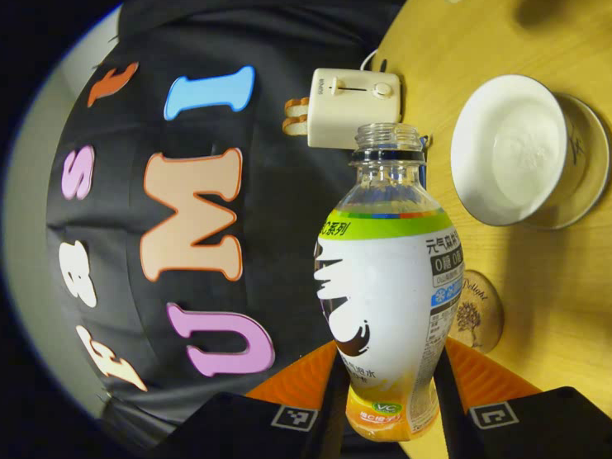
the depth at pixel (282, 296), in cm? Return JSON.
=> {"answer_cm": 54.2}
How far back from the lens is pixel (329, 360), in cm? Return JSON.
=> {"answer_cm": 10.6}
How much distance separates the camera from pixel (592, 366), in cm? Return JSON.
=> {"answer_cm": 5.6}
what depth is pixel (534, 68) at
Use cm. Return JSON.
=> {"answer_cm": 9.8}
